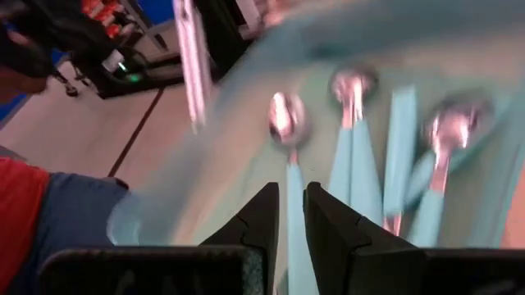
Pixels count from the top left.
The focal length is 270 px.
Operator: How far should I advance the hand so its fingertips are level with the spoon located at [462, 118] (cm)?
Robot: 7.9 cm
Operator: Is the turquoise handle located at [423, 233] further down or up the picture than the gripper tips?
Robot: down
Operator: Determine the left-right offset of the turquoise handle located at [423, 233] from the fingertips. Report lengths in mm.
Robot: right by 79 mm
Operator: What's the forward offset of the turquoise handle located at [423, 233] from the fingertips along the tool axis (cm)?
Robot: 2.7 cm
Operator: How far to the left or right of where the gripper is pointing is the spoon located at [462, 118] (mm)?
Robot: right by 123 mm
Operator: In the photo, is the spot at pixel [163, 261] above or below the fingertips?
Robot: below
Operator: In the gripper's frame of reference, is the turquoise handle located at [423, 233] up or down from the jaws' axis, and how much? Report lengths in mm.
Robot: down by 42 mm
